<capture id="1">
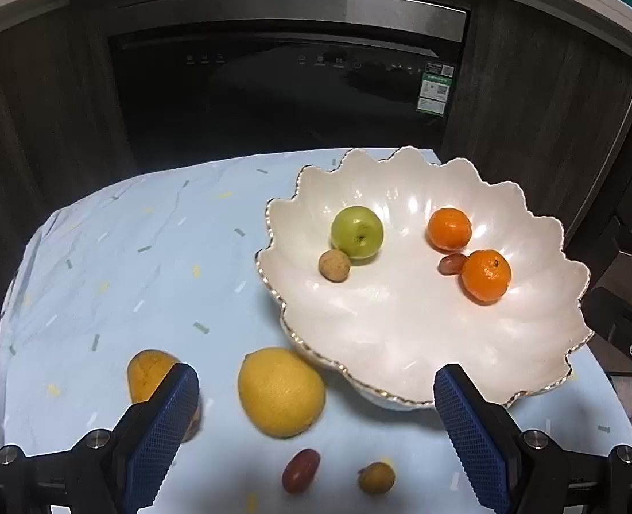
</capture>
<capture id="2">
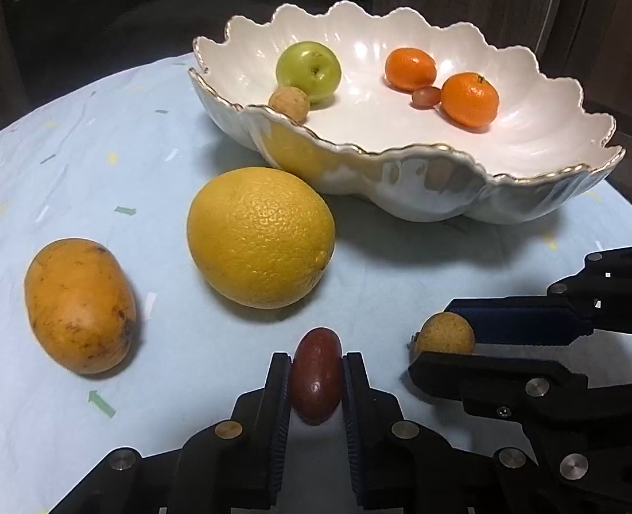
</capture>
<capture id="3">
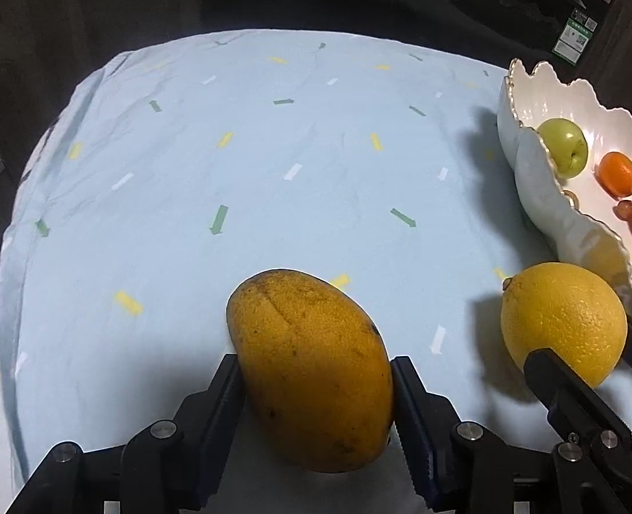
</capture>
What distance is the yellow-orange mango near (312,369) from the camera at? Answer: Somewhere near 95 millimeters.
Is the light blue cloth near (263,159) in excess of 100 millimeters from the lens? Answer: yes
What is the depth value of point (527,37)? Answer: Roughly 365 millimeters from the viewpoint.
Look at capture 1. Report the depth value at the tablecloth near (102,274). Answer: I'd say 307 millimeters.
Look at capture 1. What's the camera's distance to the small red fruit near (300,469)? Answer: It's roughly 193 millimeters from the lens.
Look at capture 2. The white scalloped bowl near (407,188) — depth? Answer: That's 125 millimeters.
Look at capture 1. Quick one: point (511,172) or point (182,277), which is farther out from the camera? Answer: It's point (511,172).
